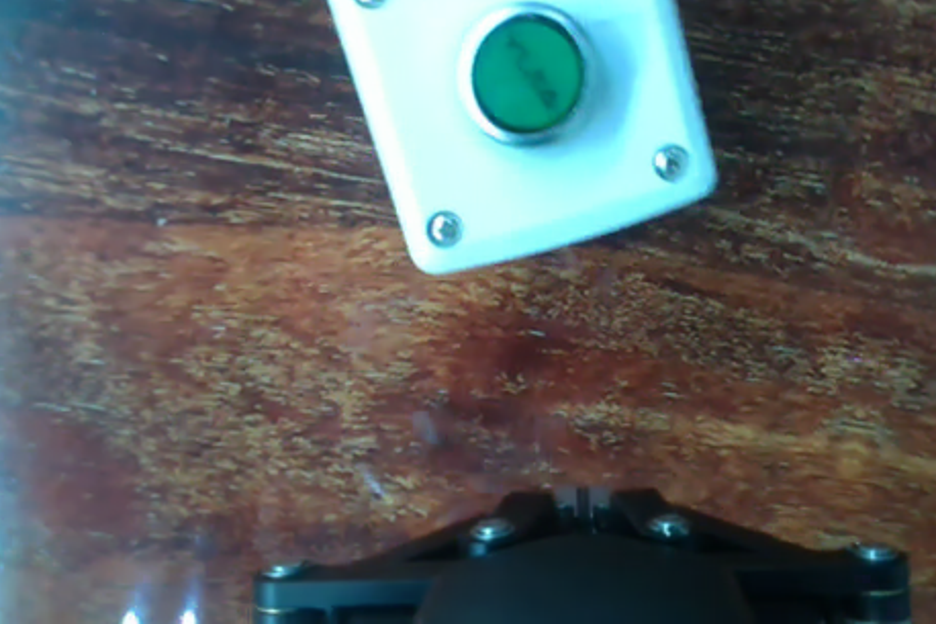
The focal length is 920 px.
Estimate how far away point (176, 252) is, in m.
0.266
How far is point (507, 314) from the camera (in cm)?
27.8
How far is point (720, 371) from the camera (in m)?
0.286
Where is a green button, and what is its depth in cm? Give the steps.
Pixel: (526, 70)
Edges: (486, 117), (569, 34)
Size in pixels = sqrt((569 - 486)^2 + (117 - 34)^2) = 117 px
True size ≈ 2.3 cm
Distance = focal length * true size / size in pixels = 920 * 2.3 / 117 = 18.1 cm
